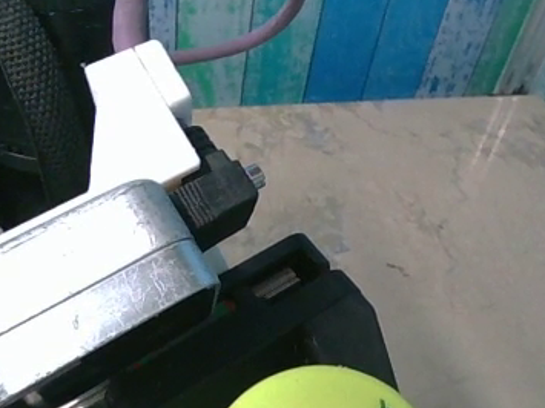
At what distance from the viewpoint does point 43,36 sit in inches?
6.02

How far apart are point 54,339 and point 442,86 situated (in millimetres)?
801

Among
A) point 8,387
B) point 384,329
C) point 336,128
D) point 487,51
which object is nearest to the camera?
point 8,387

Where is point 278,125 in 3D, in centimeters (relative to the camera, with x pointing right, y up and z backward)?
(0.8, 8.4, -65.6)

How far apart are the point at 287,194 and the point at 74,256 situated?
18.80 inches

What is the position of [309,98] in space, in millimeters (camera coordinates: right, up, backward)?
(48, 132, -772)

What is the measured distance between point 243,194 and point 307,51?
2.081 feet

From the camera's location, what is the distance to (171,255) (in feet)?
0.328

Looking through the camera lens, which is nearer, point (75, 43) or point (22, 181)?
point (75, 43)

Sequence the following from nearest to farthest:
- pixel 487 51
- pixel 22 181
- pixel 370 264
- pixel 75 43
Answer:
pixel 75 43 < pixel 22 181 < pixel 370 264 < pixel 487 51

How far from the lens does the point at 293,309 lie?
157 mm

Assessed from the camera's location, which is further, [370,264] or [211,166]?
[370,264]

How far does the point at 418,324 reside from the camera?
47.2 centimetres

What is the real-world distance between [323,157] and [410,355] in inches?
9.68

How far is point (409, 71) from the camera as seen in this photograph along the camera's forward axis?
79.2 centimetres

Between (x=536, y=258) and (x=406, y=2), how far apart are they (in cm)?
34.6

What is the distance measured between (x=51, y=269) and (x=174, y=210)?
22 millimetres

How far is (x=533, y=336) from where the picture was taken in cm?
47.6

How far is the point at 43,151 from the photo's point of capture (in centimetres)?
16.1

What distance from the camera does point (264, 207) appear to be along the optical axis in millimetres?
555

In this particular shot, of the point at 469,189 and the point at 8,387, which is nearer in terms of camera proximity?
the point at 8,387

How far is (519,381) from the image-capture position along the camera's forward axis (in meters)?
0.441

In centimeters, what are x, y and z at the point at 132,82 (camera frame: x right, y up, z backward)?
(-2.7, 2.4, -12.3)
